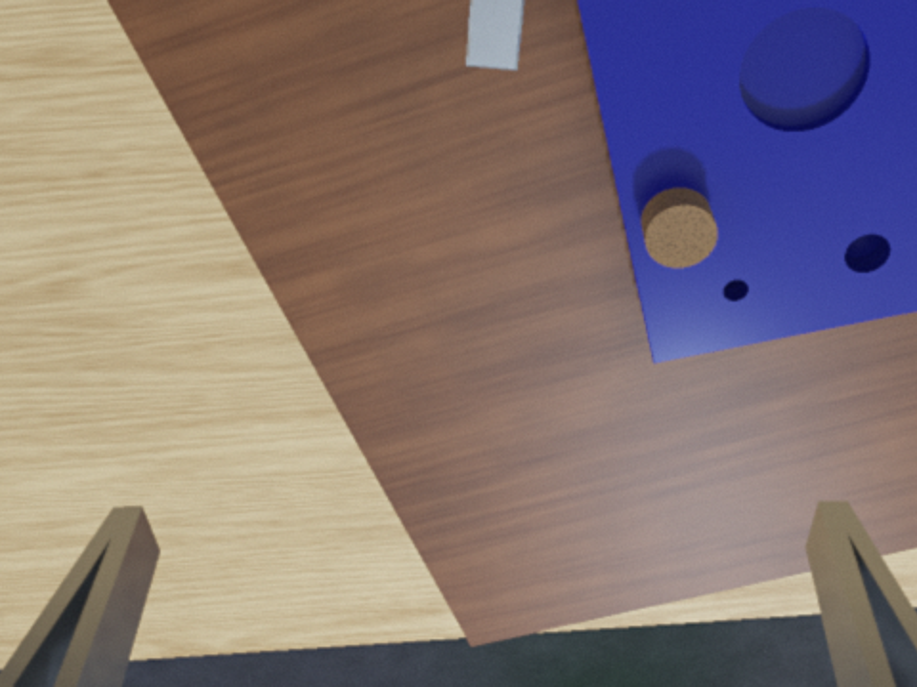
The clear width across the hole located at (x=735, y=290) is 1.0 centimeters.
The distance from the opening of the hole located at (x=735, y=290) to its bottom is 1.0 centimeters.
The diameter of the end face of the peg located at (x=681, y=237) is 2.5 centimeters.
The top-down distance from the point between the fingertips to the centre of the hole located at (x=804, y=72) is 10.4 centimeters.
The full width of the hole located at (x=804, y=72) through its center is 4.2 centimeters.
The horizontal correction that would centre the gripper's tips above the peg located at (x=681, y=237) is 10.1 centimeters.
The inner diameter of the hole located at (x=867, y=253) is 1.7 centimeters.
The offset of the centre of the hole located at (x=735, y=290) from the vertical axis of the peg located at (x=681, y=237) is 4.0 centimeters.
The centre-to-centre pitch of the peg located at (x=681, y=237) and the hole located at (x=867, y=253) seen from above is 7.3 centimeters.
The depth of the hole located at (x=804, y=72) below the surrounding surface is 0.5 centimeters.
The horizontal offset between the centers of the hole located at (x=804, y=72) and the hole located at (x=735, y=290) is 8.6 centimeters.
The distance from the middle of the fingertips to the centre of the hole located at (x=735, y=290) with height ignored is 14.1 centimeters.
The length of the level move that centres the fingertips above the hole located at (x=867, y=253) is 16.5 centimeters.
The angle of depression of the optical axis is 54 degrees.
